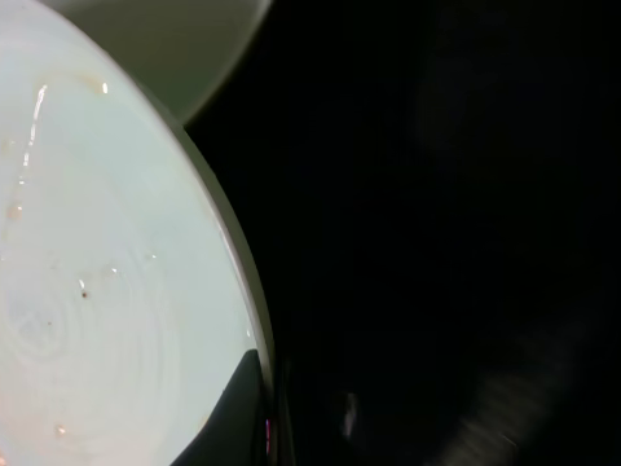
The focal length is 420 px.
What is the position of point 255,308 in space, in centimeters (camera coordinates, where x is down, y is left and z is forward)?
(1.8, 1.3, 9.8)

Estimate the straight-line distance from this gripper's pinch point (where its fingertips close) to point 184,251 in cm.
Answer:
4.2

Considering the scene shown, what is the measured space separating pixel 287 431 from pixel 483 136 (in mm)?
106

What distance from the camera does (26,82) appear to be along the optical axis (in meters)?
0.11

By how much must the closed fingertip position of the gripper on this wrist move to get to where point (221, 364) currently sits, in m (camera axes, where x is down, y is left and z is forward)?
(0.002, 0.014, 0.019)

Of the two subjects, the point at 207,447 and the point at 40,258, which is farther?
the point at 40,258

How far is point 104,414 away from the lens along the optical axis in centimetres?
13.0

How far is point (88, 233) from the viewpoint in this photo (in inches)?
4.69

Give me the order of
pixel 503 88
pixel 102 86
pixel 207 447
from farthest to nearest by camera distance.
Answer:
pixel 503 88 > pixel 102 86 > pixel 207 447

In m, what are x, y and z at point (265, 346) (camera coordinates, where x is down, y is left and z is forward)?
(0.024, 0.010, 0.089)

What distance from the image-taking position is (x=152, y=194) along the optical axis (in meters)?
0.11

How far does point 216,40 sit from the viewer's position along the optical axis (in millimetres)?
140

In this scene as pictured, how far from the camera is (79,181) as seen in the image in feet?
0.38

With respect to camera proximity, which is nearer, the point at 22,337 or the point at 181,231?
the point at 181,231

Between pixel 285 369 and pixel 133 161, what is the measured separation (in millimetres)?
71

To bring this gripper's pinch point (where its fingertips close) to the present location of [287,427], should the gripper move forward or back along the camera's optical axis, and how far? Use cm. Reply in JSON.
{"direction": "back", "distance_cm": 3.2}

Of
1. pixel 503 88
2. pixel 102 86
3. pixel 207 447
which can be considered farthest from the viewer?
pixel 503 88

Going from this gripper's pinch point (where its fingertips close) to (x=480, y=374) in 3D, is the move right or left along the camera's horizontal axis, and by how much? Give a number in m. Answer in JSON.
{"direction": "right", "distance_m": 0.062}

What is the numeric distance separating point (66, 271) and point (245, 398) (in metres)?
0.09

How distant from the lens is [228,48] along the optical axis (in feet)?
0.46

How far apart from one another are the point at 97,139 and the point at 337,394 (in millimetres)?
110

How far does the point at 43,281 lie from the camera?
0.13 meters

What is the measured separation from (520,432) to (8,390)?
17.1 centimetres

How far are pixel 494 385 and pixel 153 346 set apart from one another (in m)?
0.10

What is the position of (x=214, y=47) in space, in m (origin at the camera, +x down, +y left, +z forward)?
(-0.063, 0.033, 0.140)

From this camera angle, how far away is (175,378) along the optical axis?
4.72 inches
